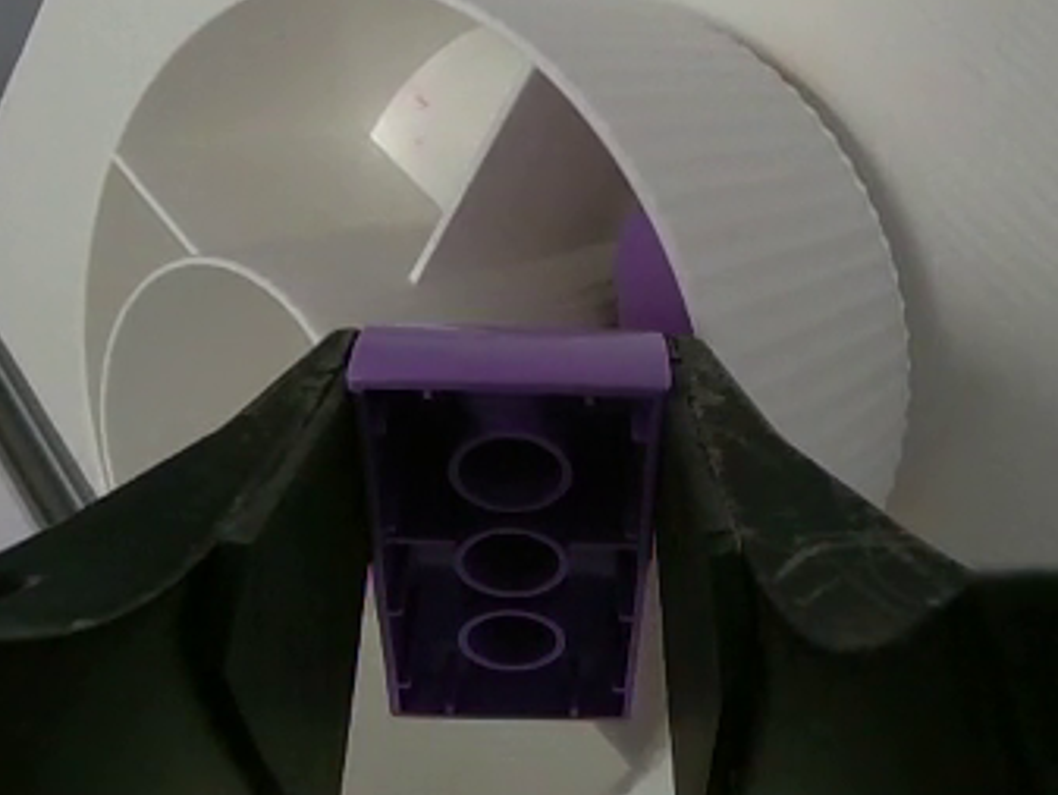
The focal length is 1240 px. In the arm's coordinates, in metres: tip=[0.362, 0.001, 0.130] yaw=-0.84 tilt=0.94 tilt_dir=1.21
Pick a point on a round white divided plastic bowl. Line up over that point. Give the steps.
Round white divided plastic bowl: pixel (761, 243)
Going straight down, the gripper lands at: (858, 260)
Offset right in the picture: about 0.008 m (as if seen from straight overhead; perspective puts the point's pixel left of the landing spot)
Offset up in the picture: about 0.010 m
Picture right, in the arm's axes = (cos(yaw), sin(yaw)) = (cos(-0.84), sin(-0.84)) = (0.667, -0.745)
Picture up, in the arm's axes = (-sin(yaw), cos(yaw)) = (0.745, 0.667)
Move = offset right * picture right + offset up * picture up = 0.008 * (0.667, -0.745) + 0.010 * (0.745, 0.667) = (0.013, 0.001) m
New position = tip + move = (0.362, 0.001) + (0.013, 0.001) = (0.375, 0.002) m
Length of the move = sqrt(0.013^2 + 0.001^2) = 0.013 m
Lined up before moving (within 0.02 m)? 0.013 < 0.02, so yes
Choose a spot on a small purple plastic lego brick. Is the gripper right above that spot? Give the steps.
Small purple plastic lego brick: pixel (516, 538)
Going straight down, the gripper lands at: (858, 260)
Offset right in the picture: about 0.005 m (as if seen from straight overhead; perspective puts the point's pixel left of the landing spot)
Offset up in the picture: about -0.019 m
Picture right, in the arm's axes = (cos(yaw), sin(yaw)) = (cos(-0.84), sin(-0.84)) = (0.667, -0.745)
Picture up, in the arm's axes = (-sin(yaw), cos(yaw)) = (0.745, 0.667)
Move = offset right * picture right + offset up * picture up = 0.005 * (0.667, -0.745) + (-0.019) * (0.745, 0.667) = (-0.011, -0.016) m
New position = tip + move = (0.362, 0.001) + (-0.011, -0.016) = (0.351, -0.015) m
Length of the move = sqrt((-0.011)^2 + (-0.016)^2) = 0.019 m
Lined up (within 0.02 m)? 0.019 < 0.02, so yes
